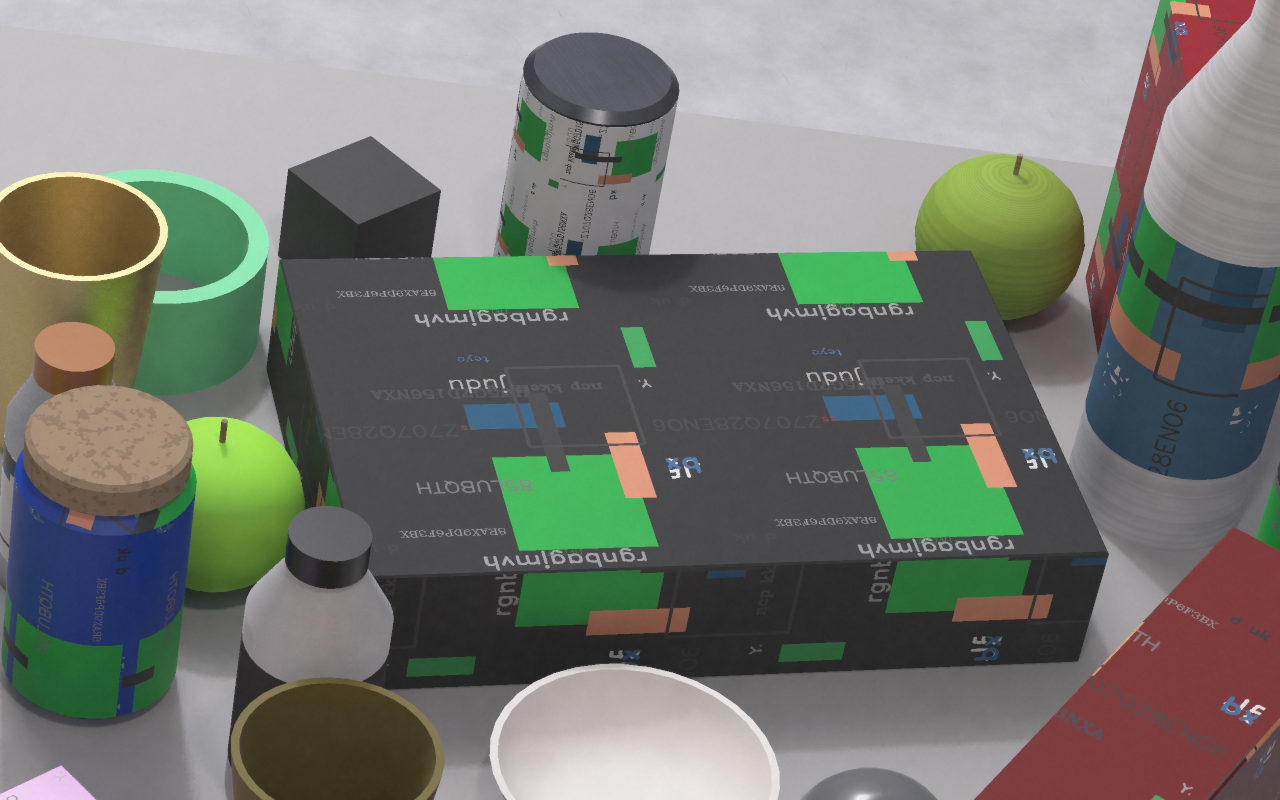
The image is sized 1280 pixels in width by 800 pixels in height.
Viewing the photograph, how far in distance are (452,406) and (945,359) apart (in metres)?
0.214

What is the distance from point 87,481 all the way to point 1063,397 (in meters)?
0.500

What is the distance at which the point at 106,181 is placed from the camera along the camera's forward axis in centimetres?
165.0

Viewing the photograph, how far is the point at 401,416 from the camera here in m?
1.643

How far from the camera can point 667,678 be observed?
1.593 metres

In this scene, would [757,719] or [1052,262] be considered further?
[1052,262]

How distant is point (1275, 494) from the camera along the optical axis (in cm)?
160.3

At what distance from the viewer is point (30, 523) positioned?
4.970 feet

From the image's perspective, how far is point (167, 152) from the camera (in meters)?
1.858

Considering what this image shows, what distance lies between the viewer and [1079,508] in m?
1.661

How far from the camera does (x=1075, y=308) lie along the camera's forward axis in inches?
73.56

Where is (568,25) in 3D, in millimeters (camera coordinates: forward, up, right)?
(3112, 279, -53)

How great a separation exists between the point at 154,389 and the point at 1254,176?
45.7 cm

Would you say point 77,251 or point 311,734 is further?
point 77,251

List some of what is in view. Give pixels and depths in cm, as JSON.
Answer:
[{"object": "box", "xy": [685, 462], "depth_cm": 164.7}, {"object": "block", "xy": [358, 206], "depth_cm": 176.8}]

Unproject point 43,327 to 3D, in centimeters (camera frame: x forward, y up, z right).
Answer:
(161.6, 2.8, -23.1)

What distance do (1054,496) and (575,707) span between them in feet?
0.719
